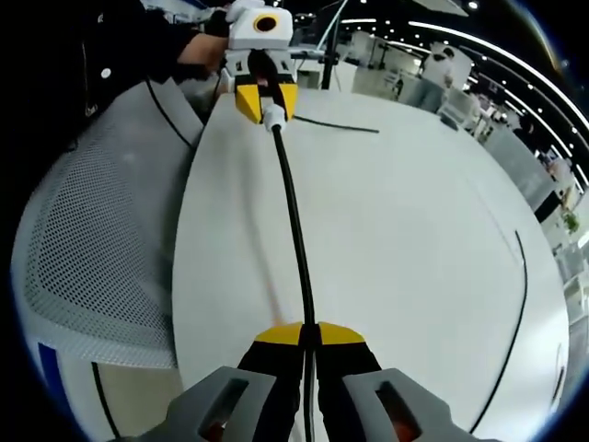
depth reading for the point at [318, 95] = 51 cm
the point at [176, 288] z distance from camera = 15 cm
depth to the point at [373, 111] = 48 cm
distance camera to the point at [408, 168] = 31 cm
est. distance the point at [318, 95] to the point at [176, 284] = 62 cm
